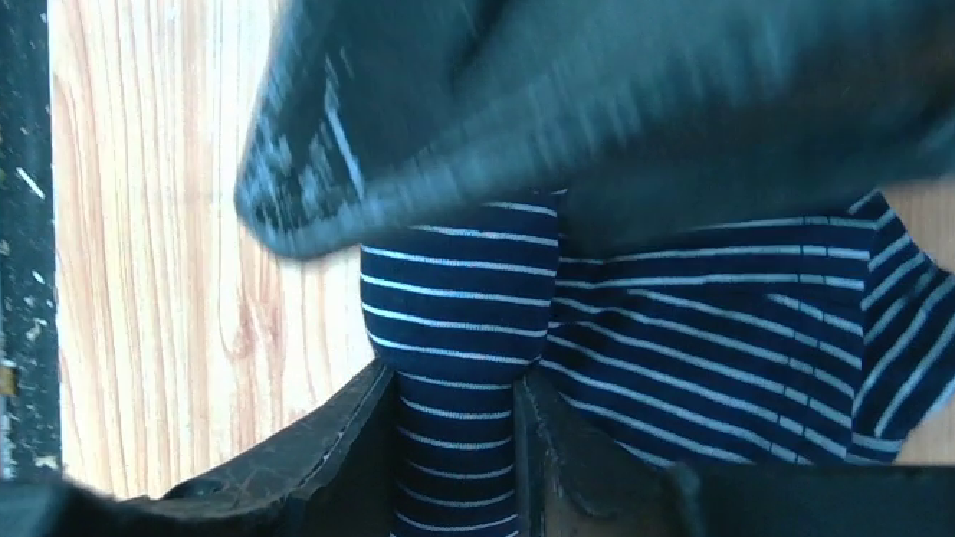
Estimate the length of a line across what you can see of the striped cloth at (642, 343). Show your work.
Physical span ≈ 13.0 cm
Edge pixels: (402, 399), (948, 273)
Apparent span = √((948 - 402)² + (399 - 273)²) = 560 px
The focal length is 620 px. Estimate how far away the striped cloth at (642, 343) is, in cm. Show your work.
Depth = focal length × physical span / apparent span = 620 × 13.0 / 560 = 14.4 cm
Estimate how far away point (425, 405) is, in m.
0.132
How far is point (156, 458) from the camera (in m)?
0.178
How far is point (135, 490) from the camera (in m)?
0.179
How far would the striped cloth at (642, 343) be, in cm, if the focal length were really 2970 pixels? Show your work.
Depth = focal length × physical span / apparent span = 2970 × 13.0 / 560 = 68.9 cm
